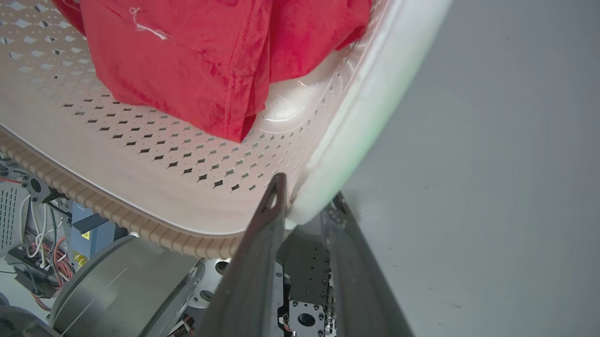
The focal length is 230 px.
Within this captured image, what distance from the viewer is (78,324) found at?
0.714ft

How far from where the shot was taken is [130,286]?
25.0cm

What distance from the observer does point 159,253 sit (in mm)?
292

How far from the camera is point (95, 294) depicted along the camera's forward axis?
235mm

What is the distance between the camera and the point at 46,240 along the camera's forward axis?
49.4 cm

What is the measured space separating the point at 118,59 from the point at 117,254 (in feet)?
0.731

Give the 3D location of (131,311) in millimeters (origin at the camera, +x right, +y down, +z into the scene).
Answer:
(-178, 156, 237)

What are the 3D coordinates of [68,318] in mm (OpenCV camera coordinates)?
(-234, 155, 218)

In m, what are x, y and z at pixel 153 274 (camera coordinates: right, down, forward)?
(-0.174, 0.131, 0.272)

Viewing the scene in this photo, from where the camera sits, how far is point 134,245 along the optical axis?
0.286m

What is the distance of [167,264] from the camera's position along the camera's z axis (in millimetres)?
291

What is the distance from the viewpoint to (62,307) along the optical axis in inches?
8.82

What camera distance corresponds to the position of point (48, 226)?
0.479 meters
